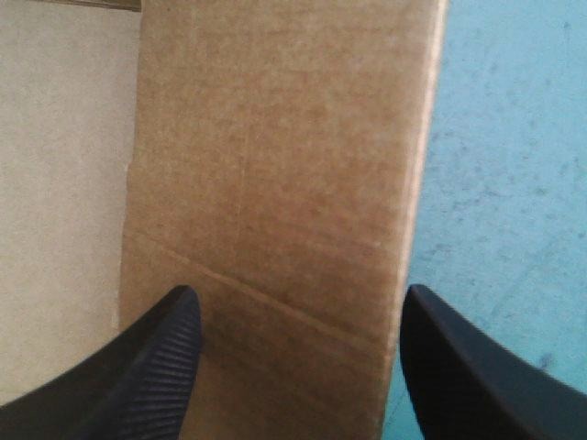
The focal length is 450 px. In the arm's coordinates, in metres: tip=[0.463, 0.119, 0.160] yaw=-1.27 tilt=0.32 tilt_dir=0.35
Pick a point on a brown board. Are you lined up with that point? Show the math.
Brown board: at (284, 110)
Spot straight below the gripper: (297, 317)
Offset right in the image ≈ -0.004 m
Offset up in the image ≈ 0.054 m
Image right, in the arm's axes = (cos(yaw), sin(yaw)) = (cos(-1.27), sin(-1.27)) = (0.296, -0.955)
Image up, in the arm's axes = (-sin(yaw), cos(yaw)) = (0.955, 0.296)
Move = offset right × image right + offset up × image up = -0.004 × (0.296, -0.955) + 0.054 × (0.955, 0.296) = (0.050, 0.020) m
New position = tip + move = (0.463, 0.119) + (0.050, 0.020) = (0.513, 0.139) m
Distance to move = √(0.050² + 0.020²) = 0.054 m
Lined up (within 0.02 m)? 0.054 ≥ 0.02, so no
